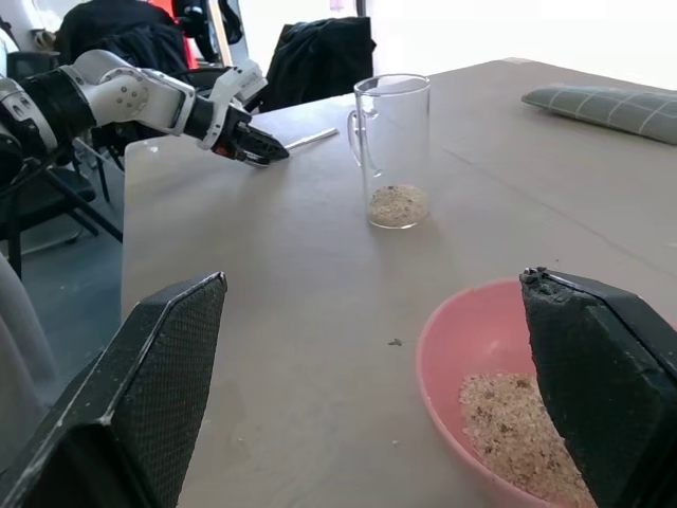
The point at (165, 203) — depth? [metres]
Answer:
roughly 0.506 m
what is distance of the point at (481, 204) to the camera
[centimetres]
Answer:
roughly 42.3 cm
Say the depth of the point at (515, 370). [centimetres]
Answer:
roughly 24.0 cm
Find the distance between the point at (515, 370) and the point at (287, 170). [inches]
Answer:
roughly 15.4 in
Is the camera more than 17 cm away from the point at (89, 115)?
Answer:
yes
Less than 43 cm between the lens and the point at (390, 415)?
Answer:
yes
